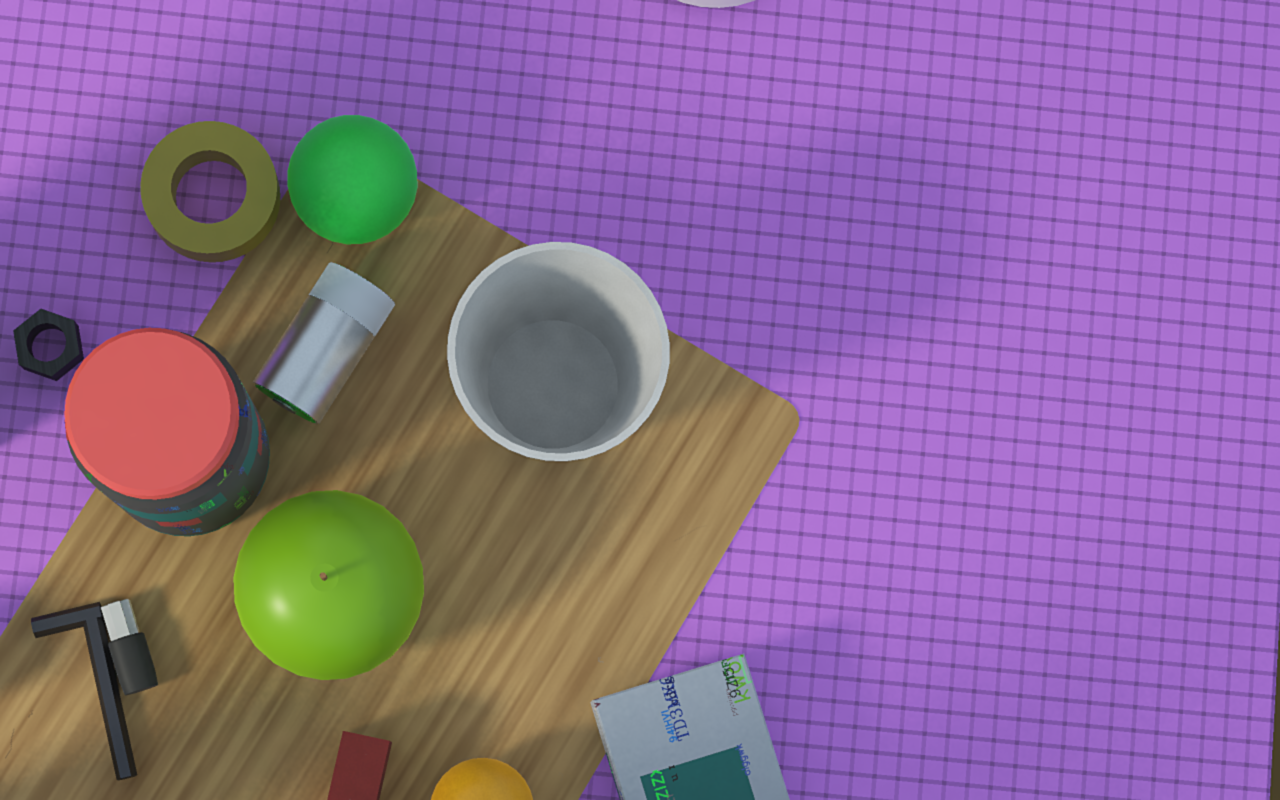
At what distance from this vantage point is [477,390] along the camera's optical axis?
106.8 cm

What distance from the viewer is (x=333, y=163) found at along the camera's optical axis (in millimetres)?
1062

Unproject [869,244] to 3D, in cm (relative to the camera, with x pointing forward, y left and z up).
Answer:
(112.7, -10.1, 6.8)

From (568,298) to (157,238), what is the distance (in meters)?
0.182

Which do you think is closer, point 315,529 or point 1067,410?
point 315,529

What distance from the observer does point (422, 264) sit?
1113mm

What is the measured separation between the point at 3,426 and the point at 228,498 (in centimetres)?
12.8

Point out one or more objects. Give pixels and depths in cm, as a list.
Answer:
- ball (352, 179): 106.1 cm

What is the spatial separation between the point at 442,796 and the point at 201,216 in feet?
0.893

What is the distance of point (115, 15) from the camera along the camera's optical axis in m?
1.122

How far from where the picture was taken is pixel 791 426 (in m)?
1.112

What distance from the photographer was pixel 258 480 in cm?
106.7

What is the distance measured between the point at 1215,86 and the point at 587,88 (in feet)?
0.921

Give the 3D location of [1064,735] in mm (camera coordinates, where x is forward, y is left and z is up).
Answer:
(1100, -182, -144)

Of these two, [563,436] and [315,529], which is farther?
[563,436]

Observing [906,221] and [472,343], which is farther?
[906,221]

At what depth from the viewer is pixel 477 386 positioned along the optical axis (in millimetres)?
1071

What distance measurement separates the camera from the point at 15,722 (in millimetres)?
1072
